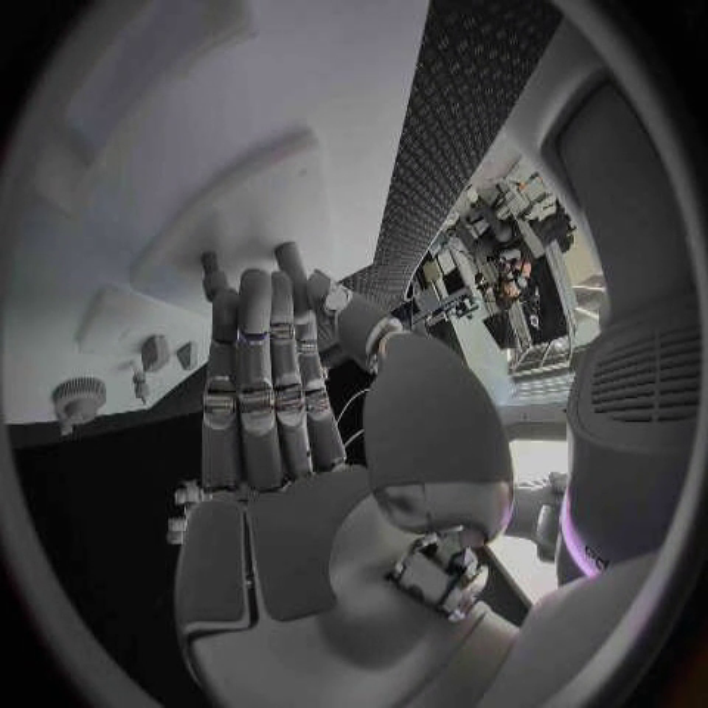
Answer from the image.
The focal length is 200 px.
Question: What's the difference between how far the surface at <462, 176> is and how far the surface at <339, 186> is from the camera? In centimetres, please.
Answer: It's 4.2 cm deeper.

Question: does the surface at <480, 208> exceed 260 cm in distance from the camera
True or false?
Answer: False.

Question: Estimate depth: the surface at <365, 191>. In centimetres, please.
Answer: It's roughly 11.7 cm from the lens.

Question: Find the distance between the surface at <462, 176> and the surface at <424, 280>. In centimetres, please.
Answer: They're about 114.8 cm apart.

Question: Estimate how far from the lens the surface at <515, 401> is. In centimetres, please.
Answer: 278.7 cm, roughly.

